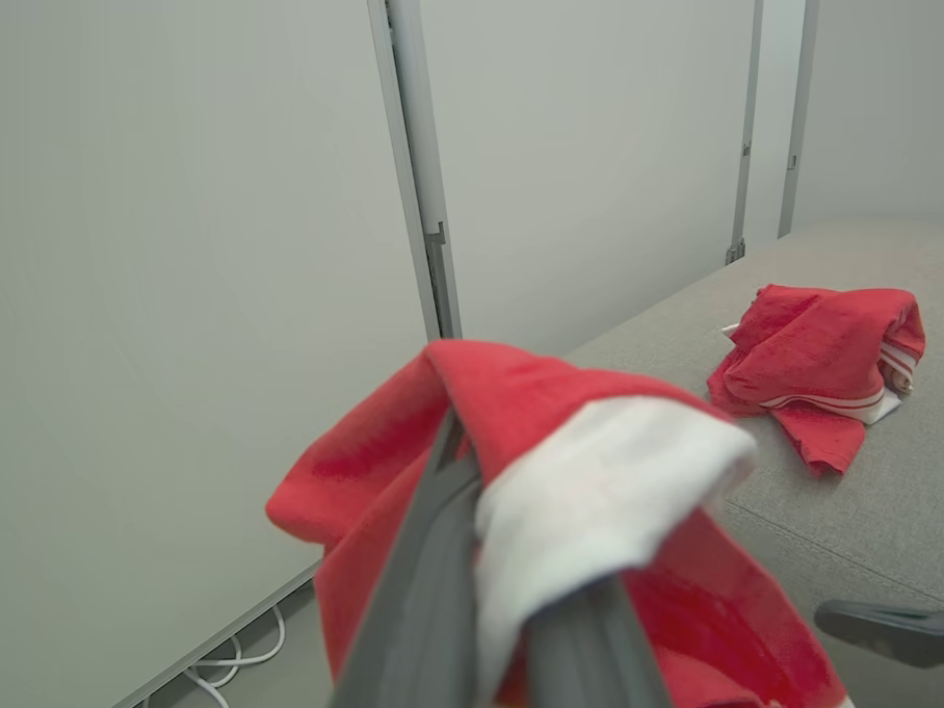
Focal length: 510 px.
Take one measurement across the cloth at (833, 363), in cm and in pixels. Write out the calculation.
Real span ≈ 16.2 cm
Opposite edges: (751, 305), (896, 407)
Span in the image = sqrt((896 - 751)^2 + (407 - 305)^2) = 177 px
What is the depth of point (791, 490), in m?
0.411
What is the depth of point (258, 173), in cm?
56.0
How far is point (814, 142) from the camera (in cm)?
127.2
